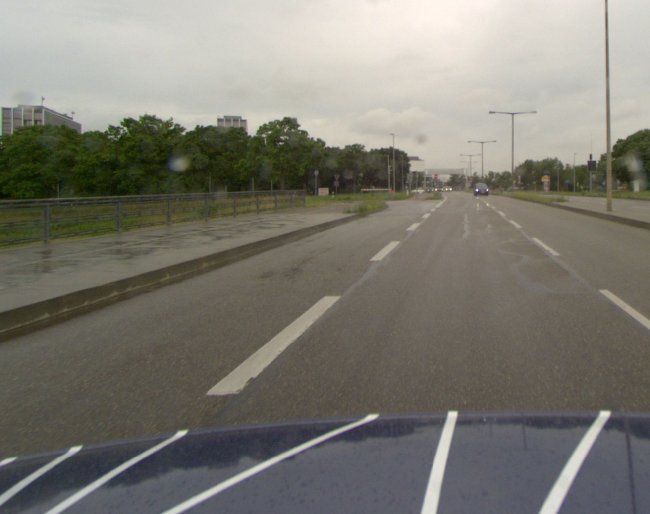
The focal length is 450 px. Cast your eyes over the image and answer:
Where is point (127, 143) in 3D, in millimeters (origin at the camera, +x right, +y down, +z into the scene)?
(-23759, -14793, 65091)

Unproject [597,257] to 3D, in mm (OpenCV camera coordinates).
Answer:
(5598, 122, 8339)

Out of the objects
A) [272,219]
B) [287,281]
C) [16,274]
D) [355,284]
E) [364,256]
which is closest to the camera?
[355,284]

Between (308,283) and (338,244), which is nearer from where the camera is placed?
(308,283)

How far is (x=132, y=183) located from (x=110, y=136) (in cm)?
918

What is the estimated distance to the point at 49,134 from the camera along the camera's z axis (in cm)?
7076

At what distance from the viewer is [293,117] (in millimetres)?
58211

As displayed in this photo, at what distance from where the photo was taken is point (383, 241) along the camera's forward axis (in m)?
13.4

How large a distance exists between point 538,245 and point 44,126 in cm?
7747

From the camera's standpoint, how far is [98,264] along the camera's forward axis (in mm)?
10646

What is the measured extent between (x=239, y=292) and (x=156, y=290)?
5.00 ft

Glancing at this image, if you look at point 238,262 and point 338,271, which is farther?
point 238,262

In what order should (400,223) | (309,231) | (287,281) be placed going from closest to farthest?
1. (287,281)
2. (309,231)
3. (400,223)

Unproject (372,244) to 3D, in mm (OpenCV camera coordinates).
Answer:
(1431, -338, 12955)

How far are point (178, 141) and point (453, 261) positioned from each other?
6240 centimetres

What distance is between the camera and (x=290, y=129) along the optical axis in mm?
57465

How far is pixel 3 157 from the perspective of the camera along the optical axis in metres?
71.4

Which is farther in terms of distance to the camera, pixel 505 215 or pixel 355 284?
pixel 505 215

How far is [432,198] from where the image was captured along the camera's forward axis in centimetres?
4863

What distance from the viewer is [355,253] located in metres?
11.6

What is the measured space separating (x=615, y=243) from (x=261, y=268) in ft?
27.5

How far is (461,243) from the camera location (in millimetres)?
12003

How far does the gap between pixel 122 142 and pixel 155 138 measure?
4.51 metres
